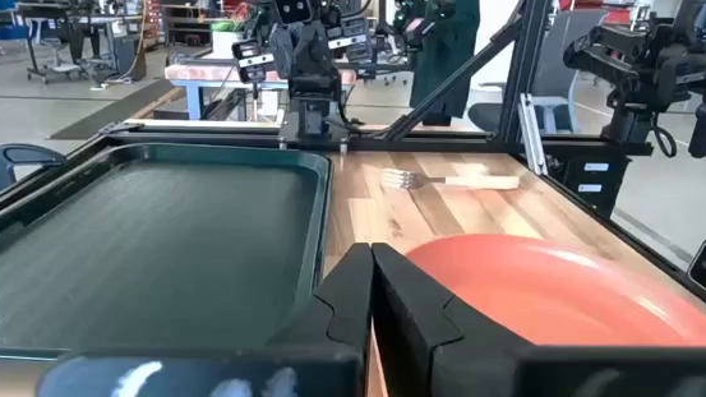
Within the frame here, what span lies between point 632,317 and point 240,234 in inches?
15.37

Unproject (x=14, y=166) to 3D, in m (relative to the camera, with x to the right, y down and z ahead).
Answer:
(-0.482, -0.045, 0.562)

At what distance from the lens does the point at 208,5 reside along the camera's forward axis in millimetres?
4366

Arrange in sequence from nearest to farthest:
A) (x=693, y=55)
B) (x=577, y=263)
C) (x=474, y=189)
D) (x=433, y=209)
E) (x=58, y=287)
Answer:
(x=58, y=287) → (x=577, y=263) → (x=433, y=209) → (x=474, y=189) → (x=693, y=55)

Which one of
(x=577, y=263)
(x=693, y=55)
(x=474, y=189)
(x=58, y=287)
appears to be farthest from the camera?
(x=693, y=55)

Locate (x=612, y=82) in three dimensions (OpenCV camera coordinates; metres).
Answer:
(0.493, -0.222, 0.797)

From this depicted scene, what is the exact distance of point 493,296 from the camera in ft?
1.27

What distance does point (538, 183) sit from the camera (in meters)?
0.65

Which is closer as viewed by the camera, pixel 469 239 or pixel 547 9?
pixel 469 239

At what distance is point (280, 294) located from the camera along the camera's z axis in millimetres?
371

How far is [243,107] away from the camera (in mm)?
2170

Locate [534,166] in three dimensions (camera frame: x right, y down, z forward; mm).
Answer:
(302, -54, 700)

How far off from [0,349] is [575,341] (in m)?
0.42

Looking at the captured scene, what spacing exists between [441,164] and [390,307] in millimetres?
658

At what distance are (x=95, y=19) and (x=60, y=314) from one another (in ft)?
16.44

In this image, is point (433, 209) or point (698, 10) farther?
point (698, 10)

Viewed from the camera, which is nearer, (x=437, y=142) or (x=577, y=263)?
(x=577, y=263)

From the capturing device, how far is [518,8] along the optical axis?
0.70m

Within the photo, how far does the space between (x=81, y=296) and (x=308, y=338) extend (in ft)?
1.24

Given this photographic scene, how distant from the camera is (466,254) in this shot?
1.362ft

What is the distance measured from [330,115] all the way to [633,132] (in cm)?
57.3

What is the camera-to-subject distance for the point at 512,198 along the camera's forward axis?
0.60 m

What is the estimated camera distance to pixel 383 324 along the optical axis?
0.288 ft
